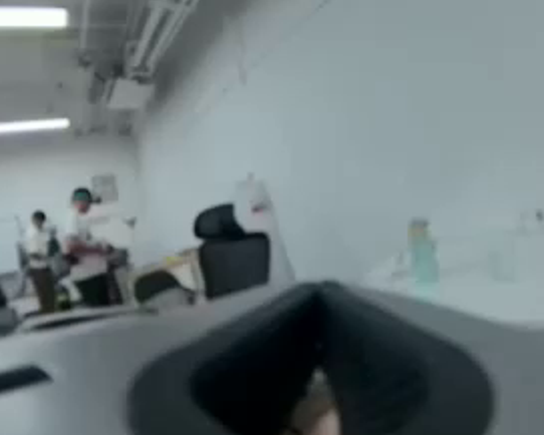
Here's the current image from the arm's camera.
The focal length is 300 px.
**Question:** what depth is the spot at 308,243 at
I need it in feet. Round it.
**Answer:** Maybe 7 feet.

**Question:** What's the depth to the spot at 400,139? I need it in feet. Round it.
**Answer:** That's 4 feet.

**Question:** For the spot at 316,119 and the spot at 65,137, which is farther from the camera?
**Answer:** The spot at 65,137, by depth.

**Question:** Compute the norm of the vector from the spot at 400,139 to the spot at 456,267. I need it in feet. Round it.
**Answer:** Around 2 feet.

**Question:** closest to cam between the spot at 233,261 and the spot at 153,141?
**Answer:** That would be the spot at 233,261.

